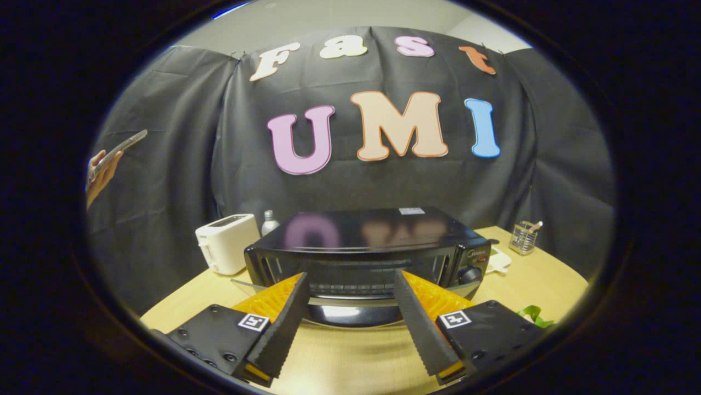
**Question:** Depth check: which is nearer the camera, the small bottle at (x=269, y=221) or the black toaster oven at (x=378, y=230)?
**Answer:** I'd say the black toaster oven.

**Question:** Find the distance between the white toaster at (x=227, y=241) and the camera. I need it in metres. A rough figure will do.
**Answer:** Roughly 0.42 metres from the viewpoint.

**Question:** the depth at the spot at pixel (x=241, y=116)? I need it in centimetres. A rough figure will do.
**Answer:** Approximately 68 centimetres.

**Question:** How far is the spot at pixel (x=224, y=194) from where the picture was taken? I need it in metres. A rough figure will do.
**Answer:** About 0.74 metres from the camera.

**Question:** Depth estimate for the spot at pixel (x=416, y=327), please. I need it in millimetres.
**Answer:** 73 millimetres from the camera.

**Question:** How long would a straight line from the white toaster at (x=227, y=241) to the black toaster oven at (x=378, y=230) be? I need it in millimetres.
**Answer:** Around 444 millimetres.

